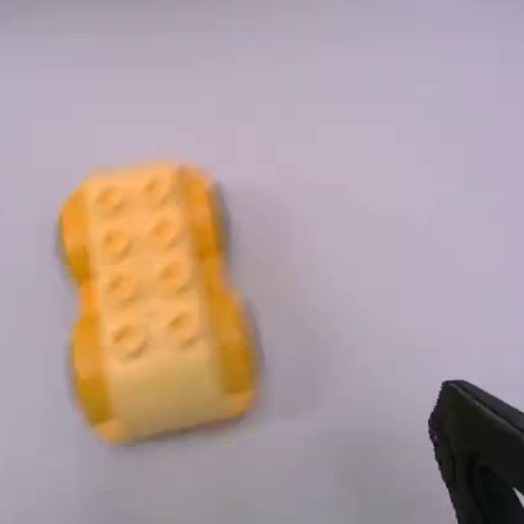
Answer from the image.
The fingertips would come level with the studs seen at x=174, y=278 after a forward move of 5 cm.
